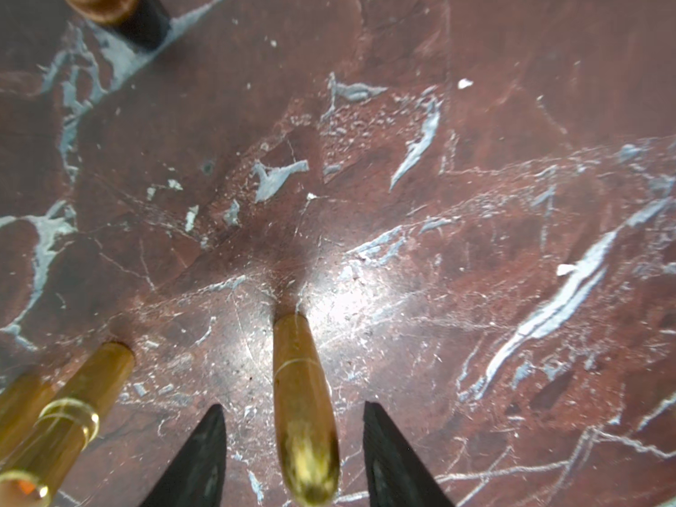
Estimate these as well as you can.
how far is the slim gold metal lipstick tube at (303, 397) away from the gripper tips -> approx. 0.6 cm
